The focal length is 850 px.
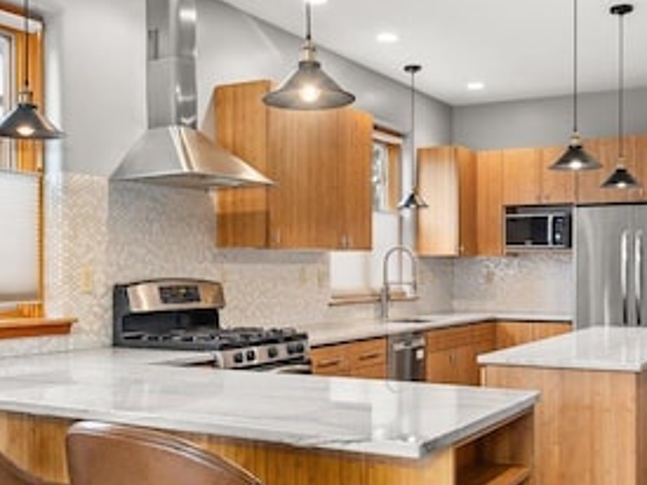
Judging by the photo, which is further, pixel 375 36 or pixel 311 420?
pixel 375 36

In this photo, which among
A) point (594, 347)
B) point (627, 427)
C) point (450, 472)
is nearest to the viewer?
point (450, 472)

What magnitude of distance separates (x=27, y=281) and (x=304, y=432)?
233cm

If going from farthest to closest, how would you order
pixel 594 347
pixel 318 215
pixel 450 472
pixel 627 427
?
pixel 318 215 → pixel 594 347 → pixel 627 427 → pixel 450 472

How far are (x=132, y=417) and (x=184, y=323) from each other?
241 cm

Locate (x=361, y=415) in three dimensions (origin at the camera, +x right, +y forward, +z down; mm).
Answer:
(91, 2066, 424)

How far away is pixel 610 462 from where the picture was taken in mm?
3521

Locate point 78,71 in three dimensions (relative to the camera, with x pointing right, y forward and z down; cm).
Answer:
(-114, 399, -79)

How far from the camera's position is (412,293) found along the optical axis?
7315 mm

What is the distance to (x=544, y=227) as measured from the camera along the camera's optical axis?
7.23 m

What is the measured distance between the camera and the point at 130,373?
9.87ft

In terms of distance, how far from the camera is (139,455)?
1648mm

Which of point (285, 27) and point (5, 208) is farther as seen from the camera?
point (285, 27)

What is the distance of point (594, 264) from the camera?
6862mm

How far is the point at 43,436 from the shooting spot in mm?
2648

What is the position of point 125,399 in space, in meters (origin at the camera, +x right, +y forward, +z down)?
(-0.55, 2.35, 0.44)

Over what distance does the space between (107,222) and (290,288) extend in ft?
5.82

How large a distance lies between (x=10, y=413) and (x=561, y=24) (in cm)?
423

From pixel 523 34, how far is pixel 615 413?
306cm

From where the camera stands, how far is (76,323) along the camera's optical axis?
395 cm

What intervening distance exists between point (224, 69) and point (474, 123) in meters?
3.71

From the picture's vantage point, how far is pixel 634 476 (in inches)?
137

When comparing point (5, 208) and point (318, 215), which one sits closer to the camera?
point (5, 208)
